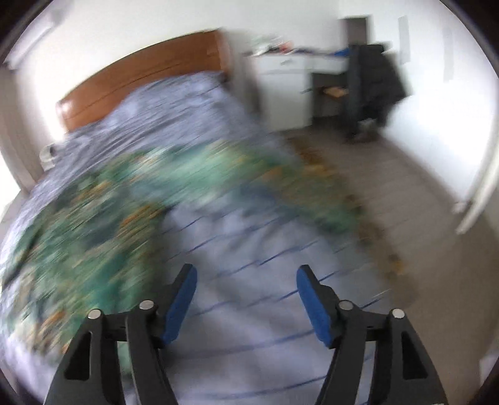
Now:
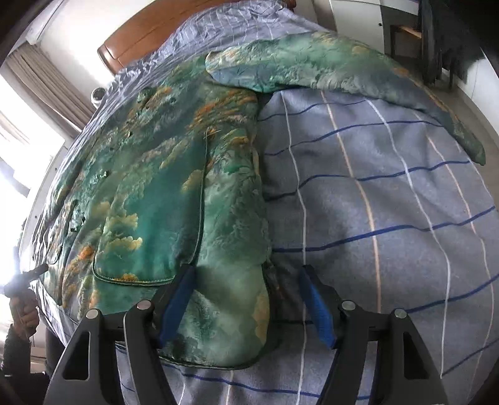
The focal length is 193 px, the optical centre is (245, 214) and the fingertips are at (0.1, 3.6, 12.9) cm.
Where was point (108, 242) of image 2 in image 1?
[74, 311]
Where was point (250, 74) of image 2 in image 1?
[159, 190]
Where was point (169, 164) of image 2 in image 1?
[102, 267]
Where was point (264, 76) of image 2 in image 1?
[167, 194]
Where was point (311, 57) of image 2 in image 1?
[198, 178]
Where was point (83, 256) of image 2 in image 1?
[55, 318]
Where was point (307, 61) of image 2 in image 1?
[196, 179]
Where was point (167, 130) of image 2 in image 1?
[103, 233]
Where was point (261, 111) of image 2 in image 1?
[162, 224]
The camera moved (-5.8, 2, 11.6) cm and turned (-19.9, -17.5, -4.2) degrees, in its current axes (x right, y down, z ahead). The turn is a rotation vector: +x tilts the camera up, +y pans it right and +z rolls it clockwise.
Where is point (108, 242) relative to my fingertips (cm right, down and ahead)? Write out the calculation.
In image 1: (74, 311)
Lens distortion: too large to triangulate
Depth ~ 15.5 cm
Right of the camera ~ -13.7 cm
Down from the camera ~ 2.8 cm
Offset = (right, down, depth) - fingertips = (-13.7, 2.8, 15.5) - (0.1, 3.6, 12.9) = (-13.8, -0.8, 2.6) cm
Between the fingers? no
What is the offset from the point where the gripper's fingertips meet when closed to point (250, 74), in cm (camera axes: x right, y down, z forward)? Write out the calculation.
In image 1: (159, 190)
Lens distortion: too large to triangulate
Depth ~ 21.1 cm
Right of the camera ~ 0.7 cm
Down from the camera ~ -19.3 cm
Offset = (right, down, depth) - fingertips = (0.7, -19.3, 21.1) - (0.1, 3.6, 12.9) = (0.6, -22.9, 8.2) cm
Between the fingers? no
